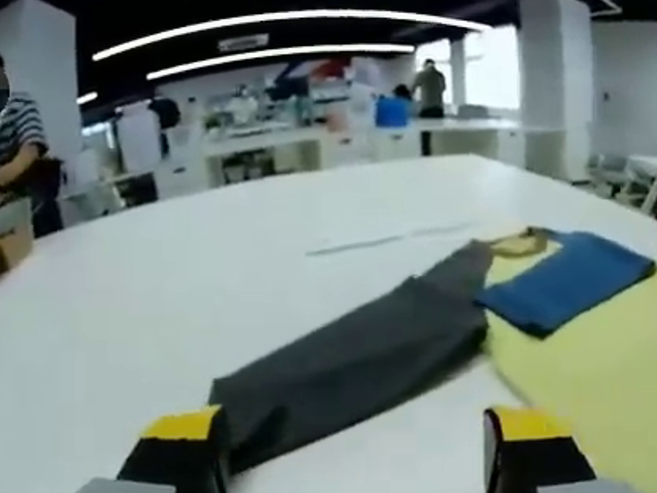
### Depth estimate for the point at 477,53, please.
Approximately 185.4 inches

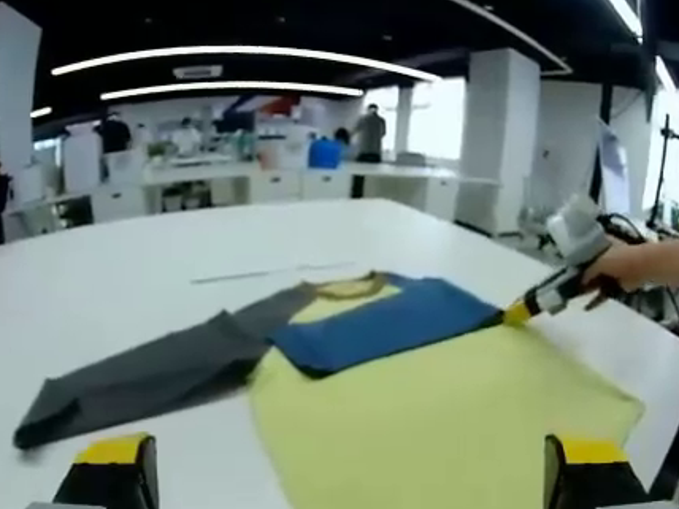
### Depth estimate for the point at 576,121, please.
Approximately 142.7 inches

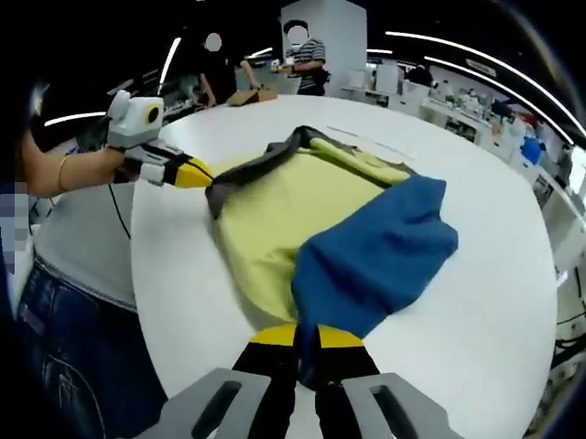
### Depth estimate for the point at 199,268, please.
Approximately 7.8 inches

